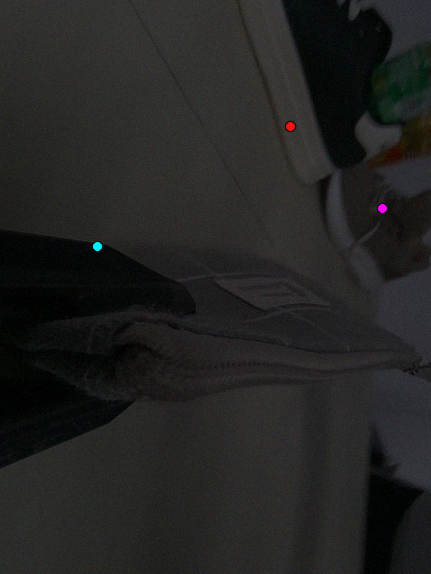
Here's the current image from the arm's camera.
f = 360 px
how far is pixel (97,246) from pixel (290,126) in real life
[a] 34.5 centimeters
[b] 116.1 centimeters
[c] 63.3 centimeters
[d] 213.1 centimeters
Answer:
[a]
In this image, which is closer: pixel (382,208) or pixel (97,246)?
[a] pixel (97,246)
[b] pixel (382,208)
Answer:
[a]
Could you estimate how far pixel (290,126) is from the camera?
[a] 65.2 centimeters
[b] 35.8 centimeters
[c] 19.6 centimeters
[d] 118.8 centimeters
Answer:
[b]
